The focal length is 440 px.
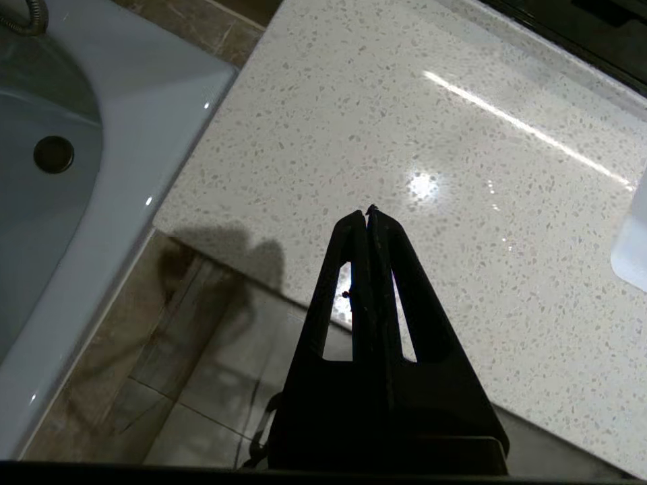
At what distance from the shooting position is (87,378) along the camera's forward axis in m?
0.542

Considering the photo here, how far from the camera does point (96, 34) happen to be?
22.32 inches

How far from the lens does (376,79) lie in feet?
1.101

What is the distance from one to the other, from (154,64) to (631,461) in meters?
0.638

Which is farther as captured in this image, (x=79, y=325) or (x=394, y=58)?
(x=79, y=325)

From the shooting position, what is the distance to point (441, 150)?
0.333 metres

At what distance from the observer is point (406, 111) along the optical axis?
33.4 centimetres

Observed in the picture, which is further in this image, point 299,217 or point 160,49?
point 160,49

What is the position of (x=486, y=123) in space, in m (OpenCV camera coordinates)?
(0.126, -0.092, 0.337)

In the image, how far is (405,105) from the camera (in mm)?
335

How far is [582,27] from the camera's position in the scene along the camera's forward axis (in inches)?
12.64

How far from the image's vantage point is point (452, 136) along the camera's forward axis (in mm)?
334

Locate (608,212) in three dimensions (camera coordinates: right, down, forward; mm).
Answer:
(222, -23, 335)

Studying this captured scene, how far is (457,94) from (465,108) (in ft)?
0.040

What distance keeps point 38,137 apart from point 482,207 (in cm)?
95.9

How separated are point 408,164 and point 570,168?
0.422 feet

